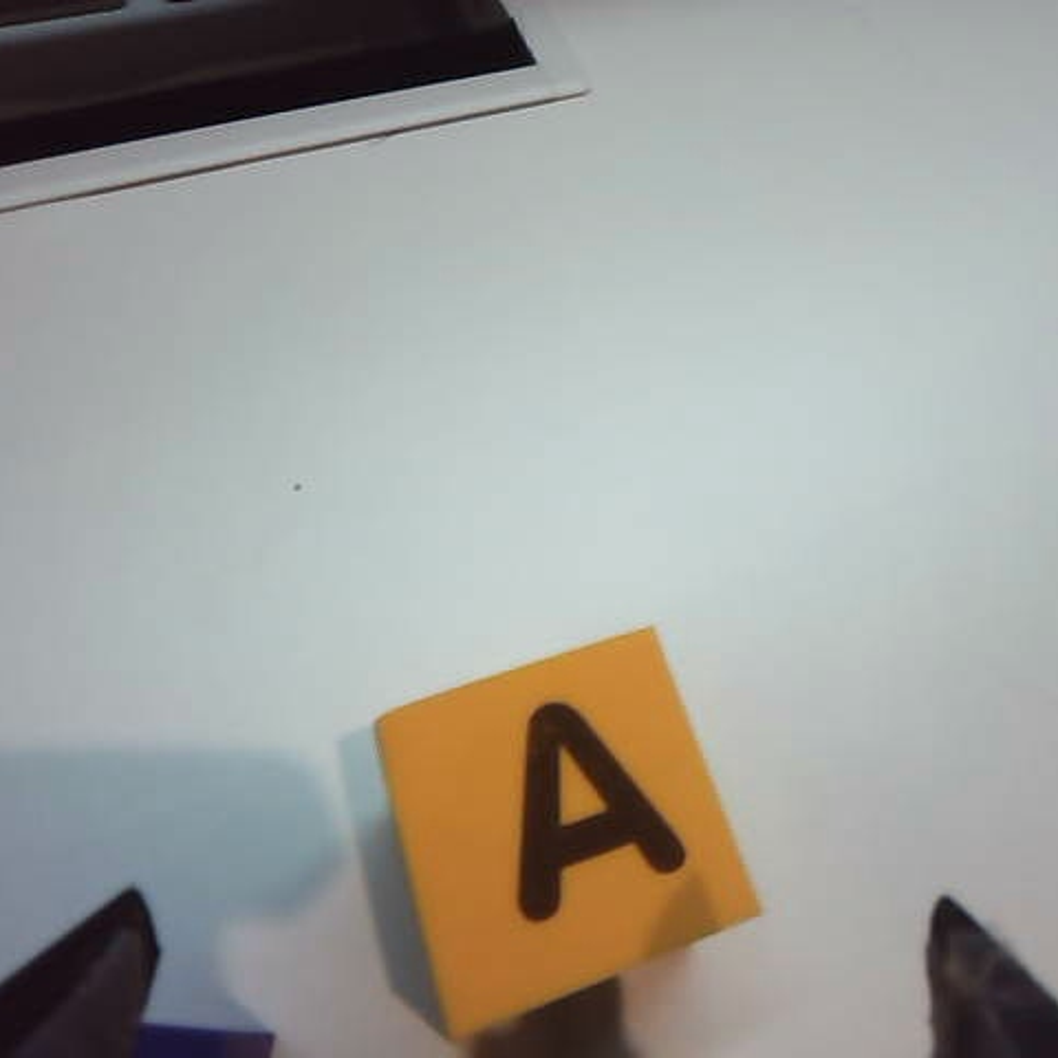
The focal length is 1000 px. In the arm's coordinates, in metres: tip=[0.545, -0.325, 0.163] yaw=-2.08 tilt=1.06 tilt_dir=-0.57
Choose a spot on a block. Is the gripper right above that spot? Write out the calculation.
Block: pixel (565, 827)
Where the gripper would land: (515, 1004)
Gap right in the picture ≈ 0.006 m
Gap up in the picture ≈ 0.025 m
Picture right, in the arm's axes = (cos(yaw), sin(yaw)) = (cos(-2.08), sin(-2.08)) = (-0.487, -0.873)
Picture up, in the arm's axes = (-sin(yaw), cos(yaw)) = (0.873, -0.487)
Move = gap right × picture right + gap up × picture up = 0.006 × (-0.487, -0.873) + 0.025 × (0.873, -0.487) = (0.019, -0.017) m
Goal = tip + move = (0.545, -0.325) + (0.019, -0.017) = (0.564, -0.342) m
Distance to move = √(0.019² + (-0.017)²) = 0.025 m
Lined up (within 0.02 m)? 0.025 ≥ 0.02, so no
